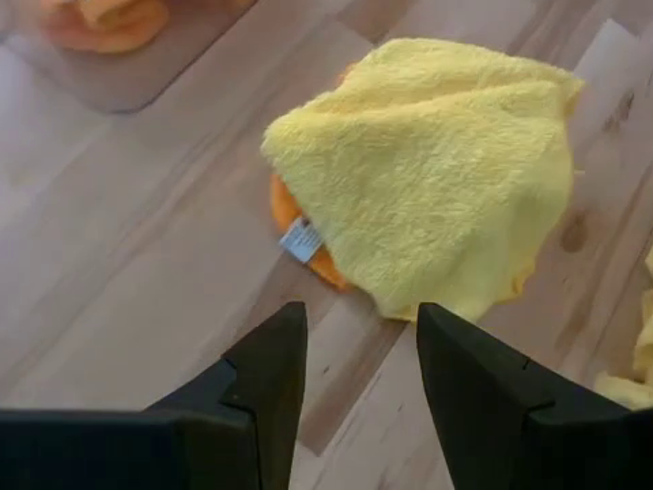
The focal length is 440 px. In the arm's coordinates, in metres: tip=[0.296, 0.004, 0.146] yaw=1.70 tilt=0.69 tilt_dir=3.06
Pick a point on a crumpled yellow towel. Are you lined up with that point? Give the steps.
Crumpled yellow towel: pixel (434, 162)
Going straight down, the gripper lands at: (299, 368)
Gap right in the image ~ 0.064 m
Gap up in the image ~ 0.102 m
Image right, in the arm's axes = (cos(yaw), sin(yaw)) = (cos(1.70), sin(1.70)) = (-0.129, 0.992)
Image up, in the arm's axes = (-sin(yaw), cos(yaw)) = (-0.992, -0.129)
Move = gap right * image right + gap up * image up = 0.064 * (-0.129, 0.992) + 0.102 * (-0.992, -0.129) = (-0.109, 0.050) m
Target = tip + move = (0.296, 0.004) + (-0.109, 0.050) = (0.187, 0.054) m
Distance to move = sqrt((-0.109)**2 + 0.050**2) = 0.120 m
Lined up (within 0.02 m)? 0.120 >= 0.02, so no
